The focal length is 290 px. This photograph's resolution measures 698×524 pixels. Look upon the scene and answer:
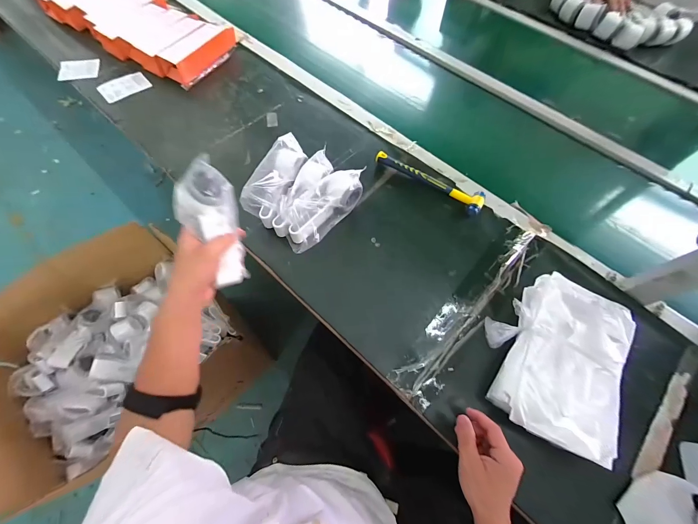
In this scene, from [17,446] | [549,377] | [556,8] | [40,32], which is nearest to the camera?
[549,377]

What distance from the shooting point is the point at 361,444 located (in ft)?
1.94

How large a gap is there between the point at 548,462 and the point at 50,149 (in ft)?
8.15

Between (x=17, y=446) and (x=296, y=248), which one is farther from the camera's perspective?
(x=17, y=446)

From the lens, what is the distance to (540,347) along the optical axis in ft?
1.44

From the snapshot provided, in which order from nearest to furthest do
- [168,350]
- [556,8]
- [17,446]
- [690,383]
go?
1. [168,350]
2. [690,383]
3. [17,446]
4. [556,8]

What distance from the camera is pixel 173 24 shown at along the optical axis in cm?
76.0

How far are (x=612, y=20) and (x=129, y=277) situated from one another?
158.4cm

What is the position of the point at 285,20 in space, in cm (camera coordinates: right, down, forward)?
(-35.3, -134.3, 163.5)

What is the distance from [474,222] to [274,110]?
0.54 m

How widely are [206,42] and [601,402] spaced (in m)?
1.10

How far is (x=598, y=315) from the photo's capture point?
1.480 ft

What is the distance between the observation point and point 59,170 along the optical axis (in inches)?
64.07

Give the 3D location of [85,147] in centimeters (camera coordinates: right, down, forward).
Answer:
(-149.3, -64.8, 167.0)

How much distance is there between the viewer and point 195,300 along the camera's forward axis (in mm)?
395

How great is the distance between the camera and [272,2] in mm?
1582

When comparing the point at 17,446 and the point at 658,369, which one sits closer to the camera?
the point at 658,369

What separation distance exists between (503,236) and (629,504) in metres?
0.43

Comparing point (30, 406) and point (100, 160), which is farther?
point (100, 160)

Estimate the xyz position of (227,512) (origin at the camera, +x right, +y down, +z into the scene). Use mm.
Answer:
(-111, 230, 271)

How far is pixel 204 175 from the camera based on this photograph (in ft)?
1.35

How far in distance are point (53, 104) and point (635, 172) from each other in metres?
2.81

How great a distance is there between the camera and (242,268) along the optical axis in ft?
1.45
